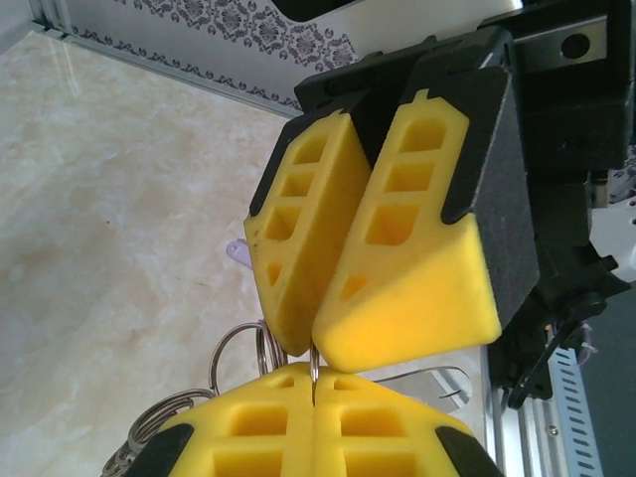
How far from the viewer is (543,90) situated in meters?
0.11

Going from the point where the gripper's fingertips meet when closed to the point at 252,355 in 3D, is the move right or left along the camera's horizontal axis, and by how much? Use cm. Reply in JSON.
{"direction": "left", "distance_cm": 5.8}

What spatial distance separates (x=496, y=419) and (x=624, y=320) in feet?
0.90

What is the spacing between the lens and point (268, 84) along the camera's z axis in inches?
26.18

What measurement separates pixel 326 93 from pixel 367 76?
0.02 meters

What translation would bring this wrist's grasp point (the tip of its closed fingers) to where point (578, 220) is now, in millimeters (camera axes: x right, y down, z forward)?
(78, -41, 21)

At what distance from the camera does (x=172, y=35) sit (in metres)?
0.63

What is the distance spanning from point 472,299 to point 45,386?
0.37 meters

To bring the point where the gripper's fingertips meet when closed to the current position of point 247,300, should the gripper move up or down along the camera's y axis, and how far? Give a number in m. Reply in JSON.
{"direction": "down", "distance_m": 0.028}

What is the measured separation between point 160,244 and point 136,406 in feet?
0.55

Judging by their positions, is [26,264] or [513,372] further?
[513,372]

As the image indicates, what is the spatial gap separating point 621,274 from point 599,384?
0.19 m

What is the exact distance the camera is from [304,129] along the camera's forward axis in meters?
0.12

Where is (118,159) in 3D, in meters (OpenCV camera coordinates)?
(-0.237, -0.101, 0.479)

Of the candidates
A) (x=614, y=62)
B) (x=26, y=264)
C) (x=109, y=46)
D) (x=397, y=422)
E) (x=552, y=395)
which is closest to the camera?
(x=397, y=422)

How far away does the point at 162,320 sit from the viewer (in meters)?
0.38

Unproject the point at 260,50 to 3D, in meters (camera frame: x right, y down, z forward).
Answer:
(-0.081, -0.306, 0.621)

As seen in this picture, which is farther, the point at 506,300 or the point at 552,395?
the point at 552,395

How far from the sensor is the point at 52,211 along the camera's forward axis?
1.371 feet

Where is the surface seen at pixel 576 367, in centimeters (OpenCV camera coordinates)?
(31.8, 15.0, 46.2)

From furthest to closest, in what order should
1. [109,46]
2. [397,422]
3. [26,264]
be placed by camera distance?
[109,46]
[26,264]
[397,422]

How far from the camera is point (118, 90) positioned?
547 mm

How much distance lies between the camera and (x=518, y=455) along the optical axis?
38.3 centimetres

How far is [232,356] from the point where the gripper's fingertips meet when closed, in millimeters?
303

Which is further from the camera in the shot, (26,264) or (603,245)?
(26,264)

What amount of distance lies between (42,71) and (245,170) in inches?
12.58

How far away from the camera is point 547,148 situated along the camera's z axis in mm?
109
